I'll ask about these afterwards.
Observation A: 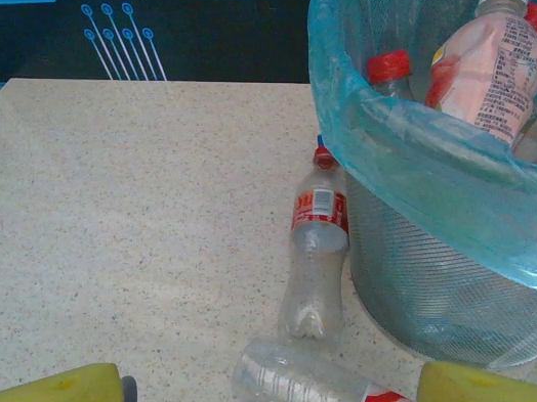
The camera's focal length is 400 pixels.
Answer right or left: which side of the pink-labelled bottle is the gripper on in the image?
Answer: left
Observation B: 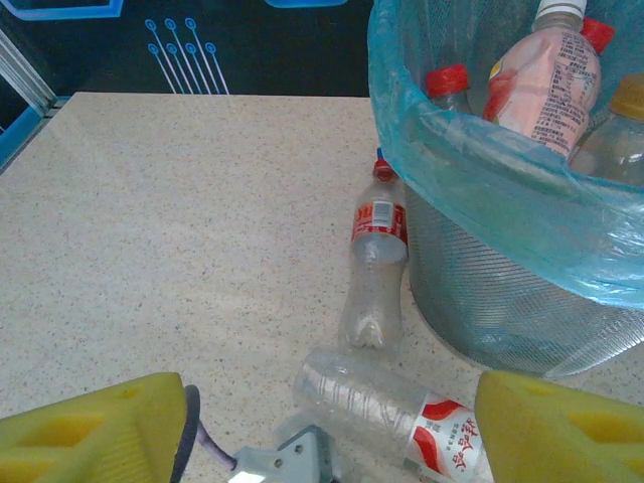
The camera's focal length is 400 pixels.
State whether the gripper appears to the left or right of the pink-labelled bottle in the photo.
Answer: left
